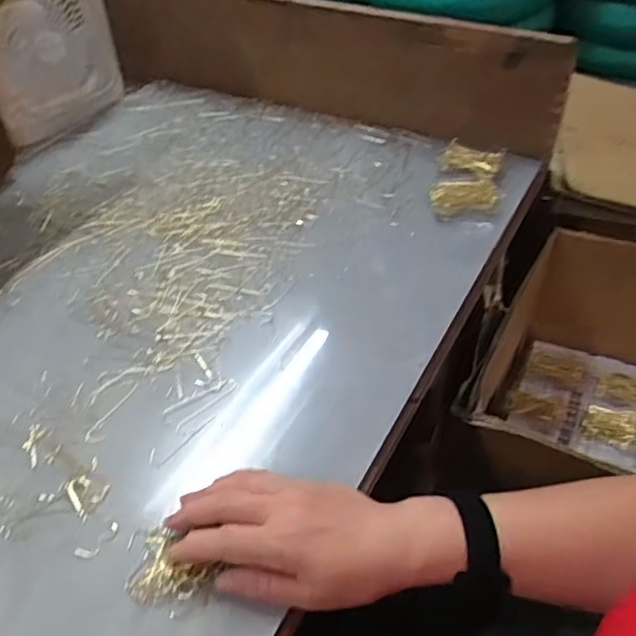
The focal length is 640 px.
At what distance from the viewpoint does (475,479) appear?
0.601 metres

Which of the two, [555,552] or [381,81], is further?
[381,81]

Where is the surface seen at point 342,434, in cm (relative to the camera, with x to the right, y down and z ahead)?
(1.9, 9.1, 50.1)

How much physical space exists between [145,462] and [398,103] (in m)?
0.590

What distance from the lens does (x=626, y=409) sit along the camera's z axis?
822 millimetres

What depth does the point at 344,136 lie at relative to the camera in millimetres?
870

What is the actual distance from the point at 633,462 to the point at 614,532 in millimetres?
400

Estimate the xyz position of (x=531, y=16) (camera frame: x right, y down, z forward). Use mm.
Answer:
(511, -723, 1541)

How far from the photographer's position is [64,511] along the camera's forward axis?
45.7 cm

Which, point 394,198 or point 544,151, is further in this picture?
point 544,151

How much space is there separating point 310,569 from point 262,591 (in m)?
0.033

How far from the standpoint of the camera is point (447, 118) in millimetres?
846

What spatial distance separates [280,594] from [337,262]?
1.159ft

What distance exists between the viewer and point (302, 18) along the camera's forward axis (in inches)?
32.20

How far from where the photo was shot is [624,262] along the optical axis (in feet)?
3.408

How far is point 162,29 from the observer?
0.969m

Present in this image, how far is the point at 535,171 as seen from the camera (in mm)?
809

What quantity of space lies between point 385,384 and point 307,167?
37.0 cm

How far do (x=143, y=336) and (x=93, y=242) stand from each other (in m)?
0.173

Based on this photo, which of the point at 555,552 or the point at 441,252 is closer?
the point at 555,552

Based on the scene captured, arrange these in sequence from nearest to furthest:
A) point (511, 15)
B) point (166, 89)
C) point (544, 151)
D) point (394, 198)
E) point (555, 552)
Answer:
point (555, 552) → point (394, 198) → point (544, 151) → point (166, 89) → point (511, 15)

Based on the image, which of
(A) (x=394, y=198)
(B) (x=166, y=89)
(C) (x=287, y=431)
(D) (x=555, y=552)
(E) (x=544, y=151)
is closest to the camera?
(D) (x=555, y=552)

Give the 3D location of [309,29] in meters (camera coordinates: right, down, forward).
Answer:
(-0.011, -0.369, 0.823)
